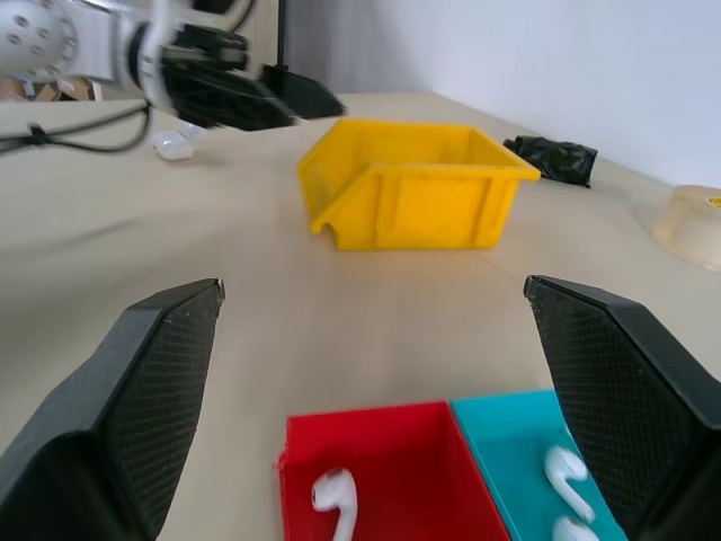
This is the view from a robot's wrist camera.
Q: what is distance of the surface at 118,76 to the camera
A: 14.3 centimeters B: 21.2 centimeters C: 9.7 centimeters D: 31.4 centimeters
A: D
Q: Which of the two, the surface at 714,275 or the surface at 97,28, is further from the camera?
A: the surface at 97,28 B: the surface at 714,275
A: B
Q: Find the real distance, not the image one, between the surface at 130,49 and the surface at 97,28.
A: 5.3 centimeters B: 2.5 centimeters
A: B
